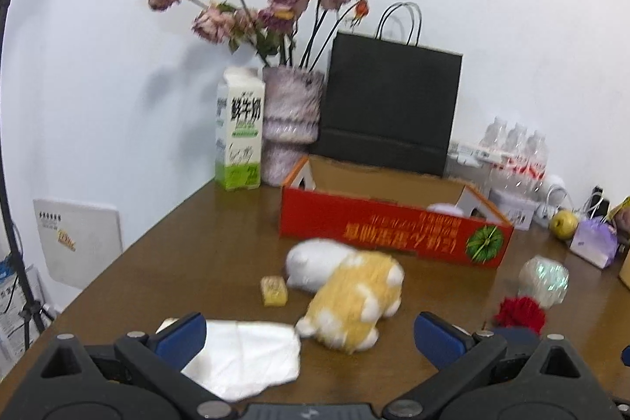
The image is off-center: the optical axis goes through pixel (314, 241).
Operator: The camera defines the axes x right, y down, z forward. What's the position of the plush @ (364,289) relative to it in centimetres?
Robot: 4.2, 4.3, 25.1
